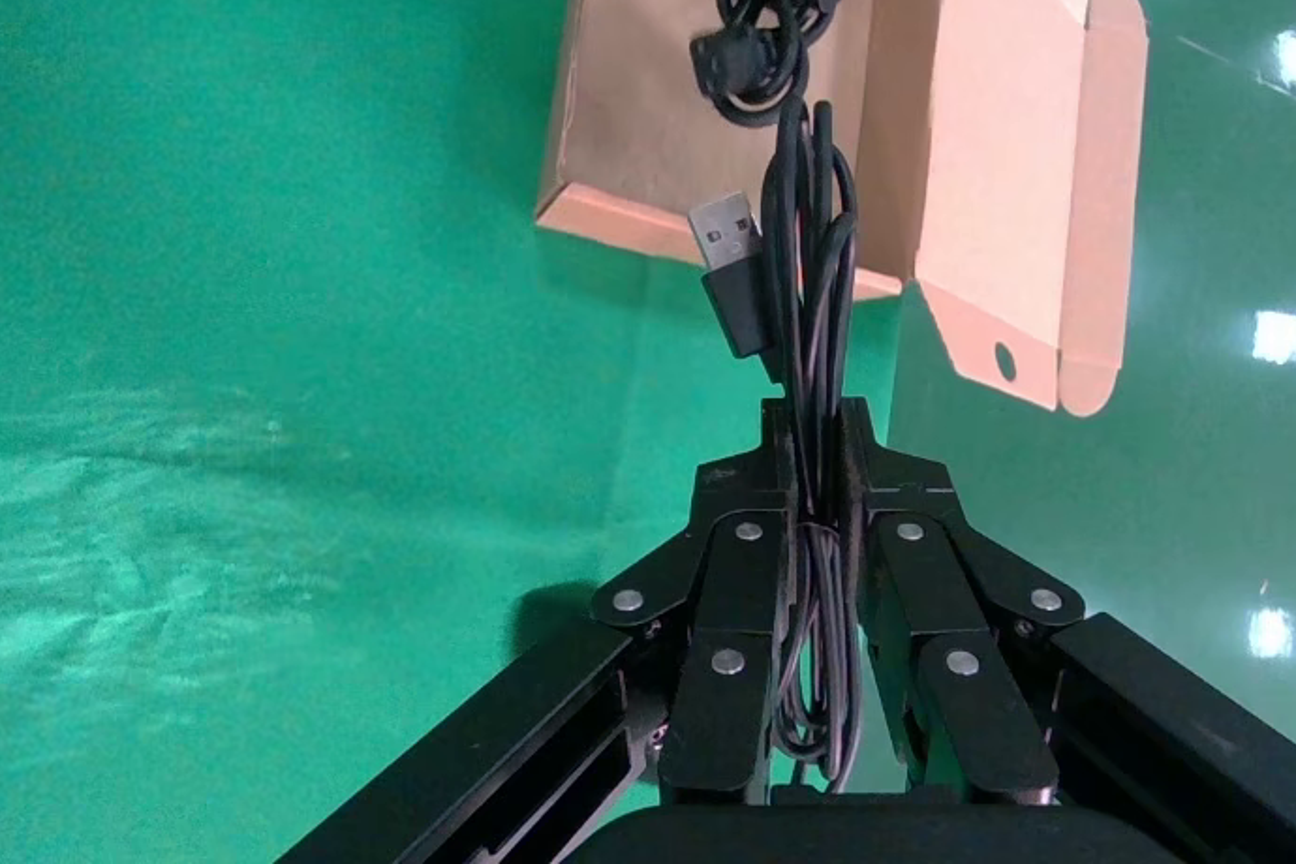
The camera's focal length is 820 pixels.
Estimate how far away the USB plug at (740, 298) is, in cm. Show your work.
Actual span: about 2.9 cm
Edge pixels: (718, 201), (754, 355)
Span in pixels = sqrt((754 - 718)^2 + (355 - 201)^2) = 158 px
Depth = focal length * actual span / span in pixels = 820 * 2.9 / 158 = 15.1 cm
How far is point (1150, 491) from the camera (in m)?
0.578
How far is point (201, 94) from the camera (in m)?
0.318
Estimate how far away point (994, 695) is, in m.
0.082
